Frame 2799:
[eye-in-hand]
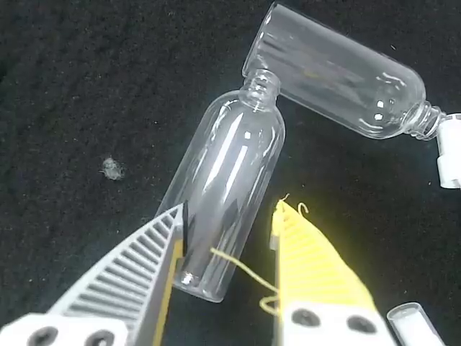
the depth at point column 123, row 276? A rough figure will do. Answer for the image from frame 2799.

Estimated at 91 mm.

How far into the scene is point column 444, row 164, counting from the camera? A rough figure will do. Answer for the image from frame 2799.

Around 191 mm.

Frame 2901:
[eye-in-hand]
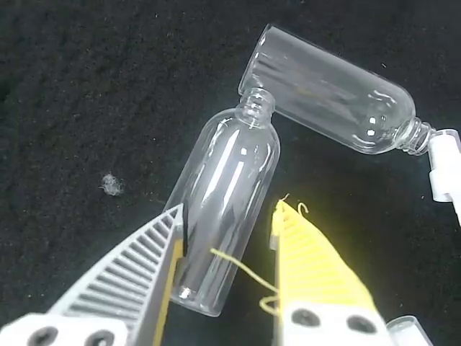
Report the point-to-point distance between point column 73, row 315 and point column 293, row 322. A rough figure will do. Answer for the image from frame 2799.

Just about 51 mm.

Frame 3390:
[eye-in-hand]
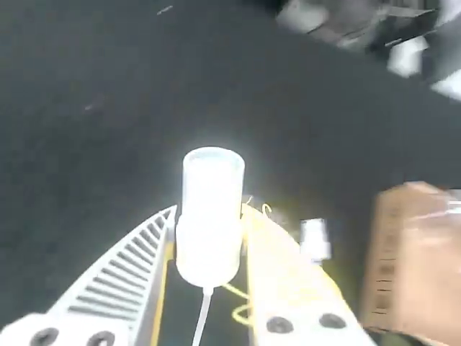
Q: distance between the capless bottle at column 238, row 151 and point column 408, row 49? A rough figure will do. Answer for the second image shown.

Estimated: 174 mm.

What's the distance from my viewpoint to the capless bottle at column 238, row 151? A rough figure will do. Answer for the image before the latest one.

Estimated at 154 mm.

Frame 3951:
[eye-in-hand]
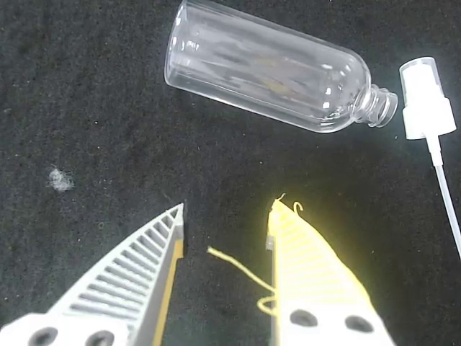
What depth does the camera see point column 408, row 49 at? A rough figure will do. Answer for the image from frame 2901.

Estimated at 241 mm.

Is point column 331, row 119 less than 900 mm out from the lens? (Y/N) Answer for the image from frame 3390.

Y.

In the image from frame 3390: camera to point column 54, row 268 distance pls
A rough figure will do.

I'd estimate 314 mm.

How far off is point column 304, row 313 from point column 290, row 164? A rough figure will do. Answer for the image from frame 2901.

Around 123 mm, point to point.

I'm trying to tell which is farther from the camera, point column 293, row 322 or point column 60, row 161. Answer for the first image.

Point column 60, row 161 is further.

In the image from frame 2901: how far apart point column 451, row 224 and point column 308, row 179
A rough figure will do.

Close to 94 mm.

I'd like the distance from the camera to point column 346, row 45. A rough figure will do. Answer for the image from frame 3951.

Looks like 193 mm.

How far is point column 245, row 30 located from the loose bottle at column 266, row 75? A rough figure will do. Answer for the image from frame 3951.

That's roughly 22 mm.

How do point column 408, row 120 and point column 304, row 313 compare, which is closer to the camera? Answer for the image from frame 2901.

It looks like point column 304, row 313 is nearer.

